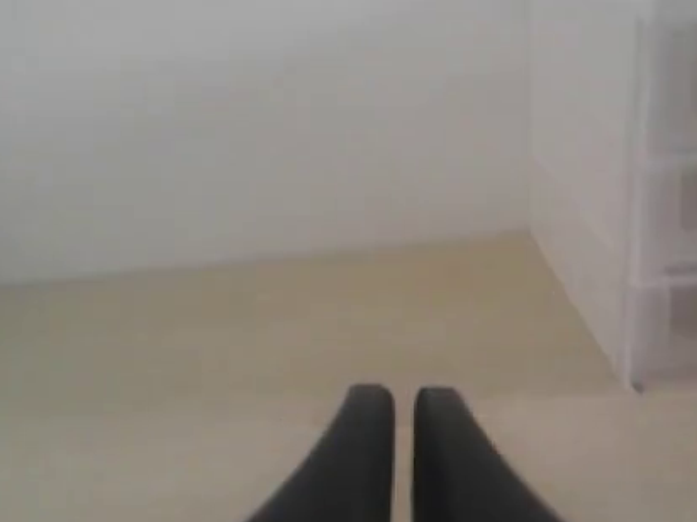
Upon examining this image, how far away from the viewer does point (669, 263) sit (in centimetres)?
45.0

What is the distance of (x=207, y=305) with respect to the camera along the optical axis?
63.6 cm

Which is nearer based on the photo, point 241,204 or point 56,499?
point 56,499

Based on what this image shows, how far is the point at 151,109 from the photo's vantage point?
64.3 centimetres

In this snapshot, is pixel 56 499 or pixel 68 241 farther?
pixel 68 241

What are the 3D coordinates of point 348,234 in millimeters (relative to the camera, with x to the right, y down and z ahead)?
(0, -22, 693)

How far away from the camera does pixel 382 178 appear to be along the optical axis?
67.1 cm

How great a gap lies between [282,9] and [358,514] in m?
0.571

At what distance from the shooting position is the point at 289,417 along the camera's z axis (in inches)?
19.34

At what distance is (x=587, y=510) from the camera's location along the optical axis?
392 millimetres

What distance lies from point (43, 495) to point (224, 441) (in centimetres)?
9.4

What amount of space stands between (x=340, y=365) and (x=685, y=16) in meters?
0.290

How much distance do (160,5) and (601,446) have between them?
425 millimetres

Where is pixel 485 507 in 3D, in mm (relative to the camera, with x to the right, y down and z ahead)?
(13, 24, 81)

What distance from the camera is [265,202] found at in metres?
0.678

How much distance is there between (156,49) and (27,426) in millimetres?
278

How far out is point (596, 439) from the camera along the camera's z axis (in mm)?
440

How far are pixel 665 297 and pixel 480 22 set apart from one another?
266 mm

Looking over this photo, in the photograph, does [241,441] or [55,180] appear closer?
[241,441]

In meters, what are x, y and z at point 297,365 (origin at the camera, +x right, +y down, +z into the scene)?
(-0.033, 0.067, 0.543)

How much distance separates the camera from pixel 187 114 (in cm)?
64.5
